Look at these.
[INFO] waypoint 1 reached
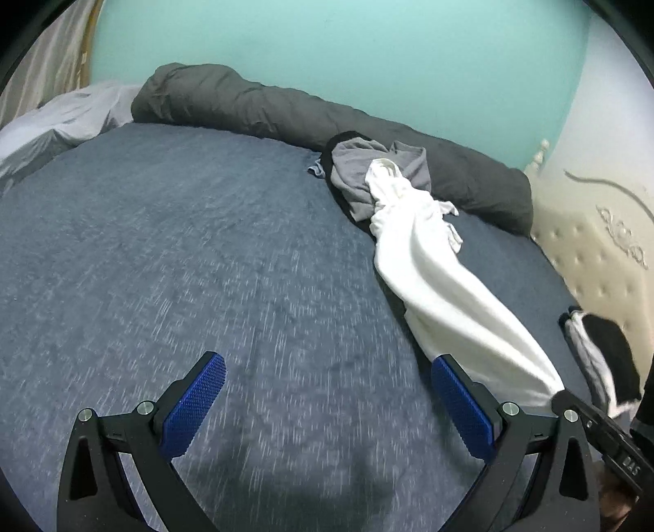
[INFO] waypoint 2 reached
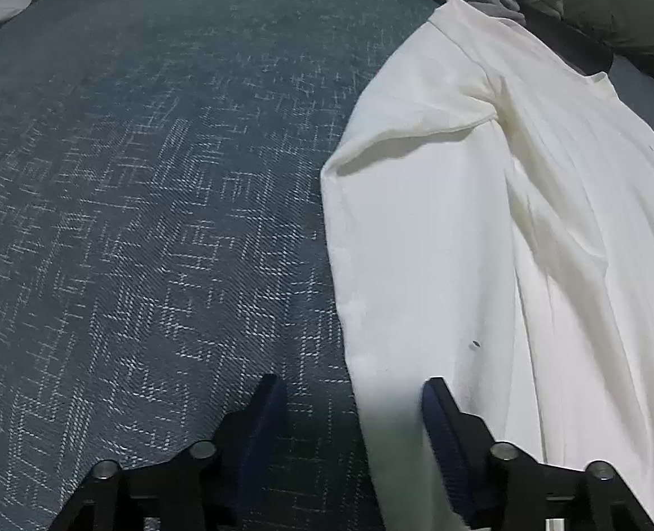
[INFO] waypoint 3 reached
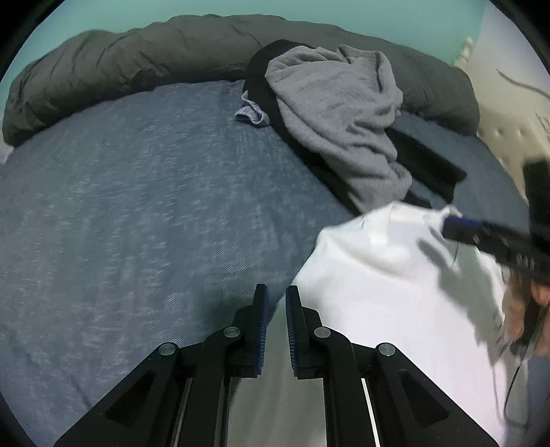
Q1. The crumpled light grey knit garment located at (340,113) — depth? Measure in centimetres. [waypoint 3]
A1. Roughly 24.0 cm from the viewpoint.

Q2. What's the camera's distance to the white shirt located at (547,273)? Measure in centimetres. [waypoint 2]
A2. The white shirt located at (547,273) sits about 14.7 cm away.

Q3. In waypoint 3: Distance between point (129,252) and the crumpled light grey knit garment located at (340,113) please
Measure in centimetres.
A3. approx 29.1 cm

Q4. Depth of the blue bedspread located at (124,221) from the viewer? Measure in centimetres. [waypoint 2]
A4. Approximately 14.2 cm.

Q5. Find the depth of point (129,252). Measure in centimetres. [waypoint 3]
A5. 15.6 cm from the camera.

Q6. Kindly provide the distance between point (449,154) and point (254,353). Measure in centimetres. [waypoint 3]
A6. Somewhere around 68.4 cm.

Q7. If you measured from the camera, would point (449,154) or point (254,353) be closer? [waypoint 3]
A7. Should be point (254,353).

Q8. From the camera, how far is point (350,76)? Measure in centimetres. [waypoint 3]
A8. It's 26.6 cm away.

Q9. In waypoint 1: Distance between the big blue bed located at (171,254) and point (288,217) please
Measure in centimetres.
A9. Approximately 22.5 cm.

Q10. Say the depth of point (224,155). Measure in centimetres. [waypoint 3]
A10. Roughly 24.0 cm.

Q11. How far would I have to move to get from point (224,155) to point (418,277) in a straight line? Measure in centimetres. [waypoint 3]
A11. The distance is about 25.5 cm.

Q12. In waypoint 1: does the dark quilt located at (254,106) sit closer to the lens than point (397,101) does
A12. Yep.

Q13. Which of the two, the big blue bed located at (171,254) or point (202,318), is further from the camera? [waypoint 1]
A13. Probably the big blue bed located at (171,254).

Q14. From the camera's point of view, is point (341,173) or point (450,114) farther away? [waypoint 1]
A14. Point (450,114), by depth.

